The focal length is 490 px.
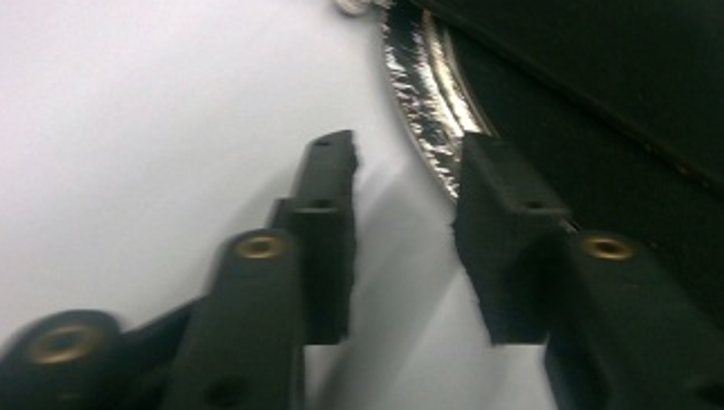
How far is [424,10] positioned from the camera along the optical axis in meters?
0.12

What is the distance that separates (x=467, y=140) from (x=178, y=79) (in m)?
0.07

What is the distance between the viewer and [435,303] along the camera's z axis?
0.352ft

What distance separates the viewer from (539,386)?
0.10m

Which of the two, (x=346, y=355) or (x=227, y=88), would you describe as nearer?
(x=346, y=355)

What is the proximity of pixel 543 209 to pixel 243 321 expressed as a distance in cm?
4.6

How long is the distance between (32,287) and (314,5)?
0.10 metres

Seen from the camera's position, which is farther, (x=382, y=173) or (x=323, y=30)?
(x=323, y=30)

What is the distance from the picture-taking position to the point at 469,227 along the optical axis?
0.09m

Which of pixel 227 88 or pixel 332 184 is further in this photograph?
pixel 227 88

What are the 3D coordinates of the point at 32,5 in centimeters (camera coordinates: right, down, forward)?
(-8.4, -5.1, 12.5)

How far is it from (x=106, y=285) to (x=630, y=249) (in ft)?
0.32

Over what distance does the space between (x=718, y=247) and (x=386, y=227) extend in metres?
0.08

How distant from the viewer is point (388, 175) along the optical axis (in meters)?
0.11

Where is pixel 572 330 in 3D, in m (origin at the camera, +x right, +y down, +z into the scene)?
(0.028, 0.017, 0.065)

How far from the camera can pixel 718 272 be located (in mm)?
106

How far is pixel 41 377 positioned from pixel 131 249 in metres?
0.05

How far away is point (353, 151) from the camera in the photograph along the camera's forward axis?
0.10 metres

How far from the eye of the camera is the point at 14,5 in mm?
125

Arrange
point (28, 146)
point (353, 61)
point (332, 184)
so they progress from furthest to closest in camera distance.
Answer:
1. point (353, 61)
2. point (28, 146)
3. point (332, 184)

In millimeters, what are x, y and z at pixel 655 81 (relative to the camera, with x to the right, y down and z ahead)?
(79, -33, 126)

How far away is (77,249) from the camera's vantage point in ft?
0.34

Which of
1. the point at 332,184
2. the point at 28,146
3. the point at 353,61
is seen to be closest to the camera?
the point at 332,184
